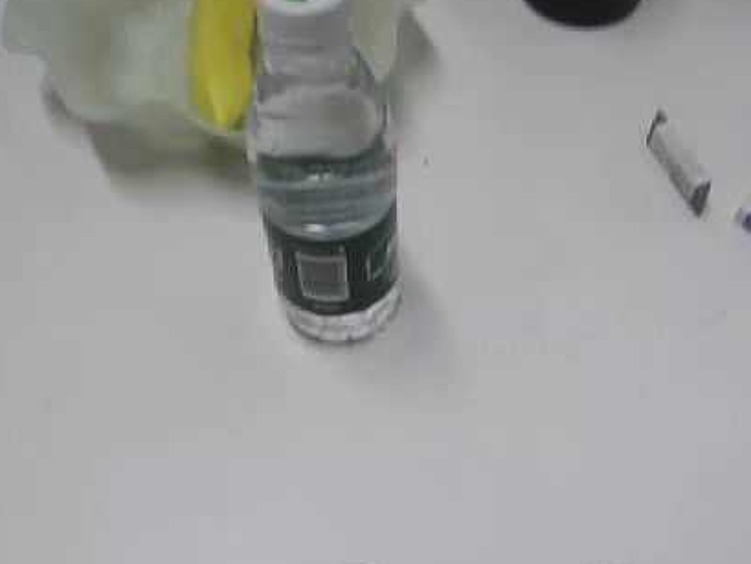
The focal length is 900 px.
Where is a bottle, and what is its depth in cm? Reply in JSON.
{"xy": [322, 147], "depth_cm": 33.0}
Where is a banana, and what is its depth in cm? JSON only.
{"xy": [224, 28], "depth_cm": 48.6}
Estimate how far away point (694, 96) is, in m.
0.54
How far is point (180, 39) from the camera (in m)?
0.54
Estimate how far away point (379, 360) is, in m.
0.43
